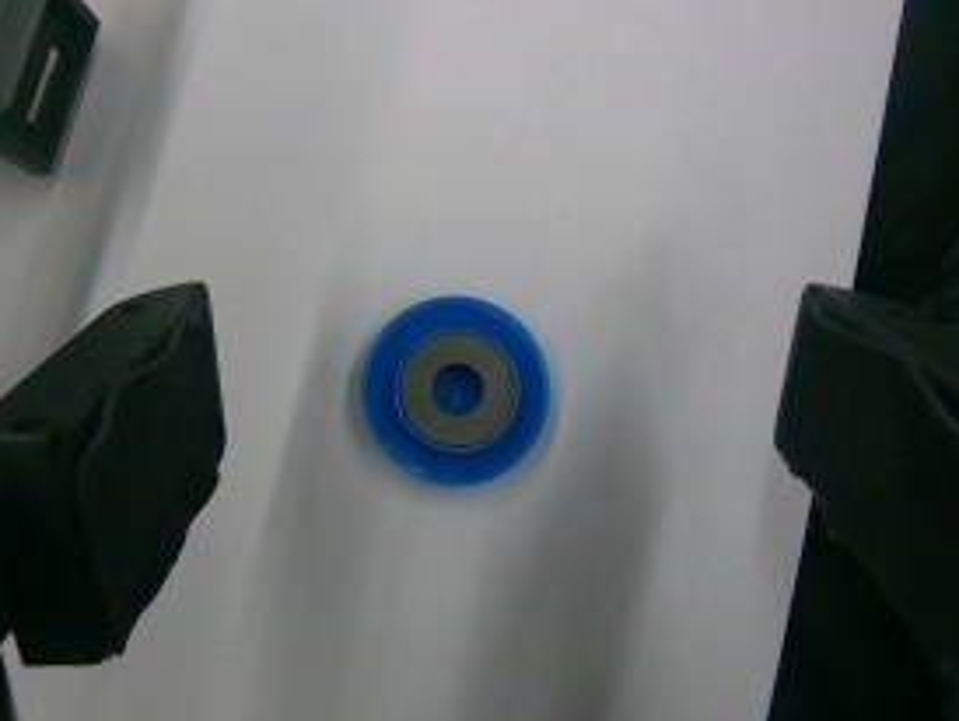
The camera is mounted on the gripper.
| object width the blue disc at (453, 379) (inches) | 1.1 |
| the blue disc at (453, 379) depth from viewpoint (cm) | 12.1 |
